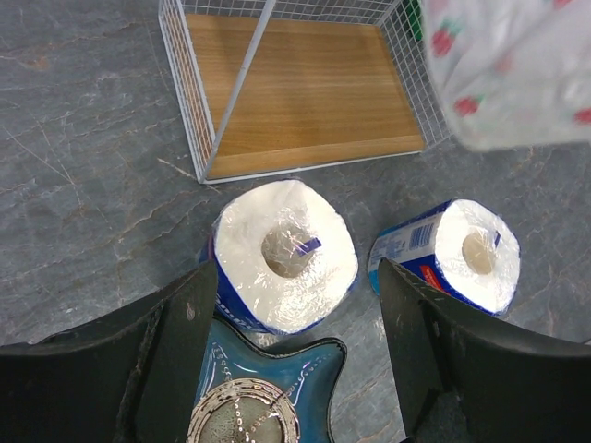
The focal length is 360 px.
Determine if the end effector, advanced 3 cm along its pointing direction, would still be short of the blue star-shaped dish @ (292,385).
no
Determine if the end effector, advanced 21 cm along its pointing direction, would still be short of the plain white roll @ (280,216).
no
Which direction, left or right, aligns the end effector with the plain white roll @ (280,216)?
left
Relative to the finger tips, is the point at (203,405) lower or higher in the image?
lower
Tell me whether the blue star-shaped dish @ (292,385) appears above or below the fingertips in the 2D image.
below
